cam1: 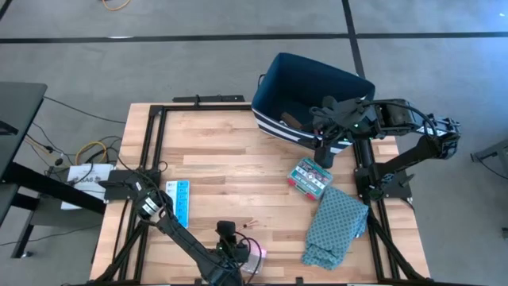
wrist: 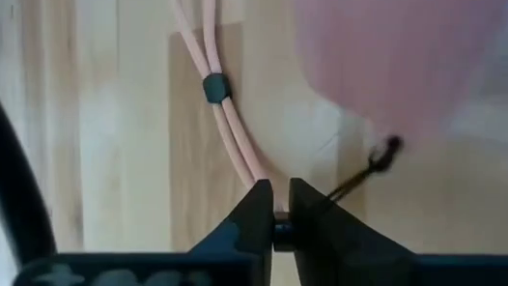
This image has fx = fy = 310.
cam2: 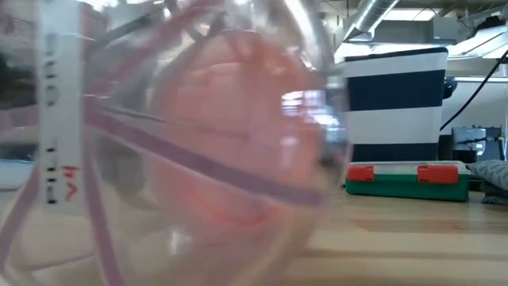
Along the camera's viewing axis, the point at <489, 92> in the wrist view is 9.2 centimetres out.
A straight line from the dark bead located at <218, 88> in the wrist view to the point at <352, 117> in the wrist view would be 5.8 centimetres long.
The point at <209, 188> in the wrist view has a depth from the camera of 15.5 centimetres.
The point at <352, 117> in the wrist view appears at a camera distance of 11.4 centimetres.
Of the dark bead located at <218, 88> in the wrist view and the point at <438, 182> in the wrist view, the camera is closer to the point at <438, 182> in the wrist view.
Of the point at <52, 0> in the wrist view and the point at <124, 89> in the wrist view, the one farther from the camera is the point at <52, 0> in the wrist view.
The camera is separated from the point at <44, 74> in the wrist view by 23.5 centimetres.
